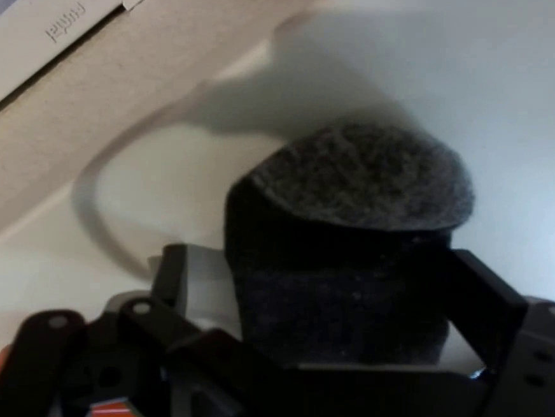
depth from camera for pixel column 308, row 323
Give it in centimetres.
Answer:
15.9
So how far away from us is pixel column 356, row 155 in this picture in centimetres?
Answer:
14.3
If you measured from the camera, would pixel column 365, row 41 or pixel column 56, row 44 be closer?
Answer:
pixel column 365, row 41
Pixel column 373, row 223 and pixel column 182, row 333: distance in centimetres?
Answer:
7.1
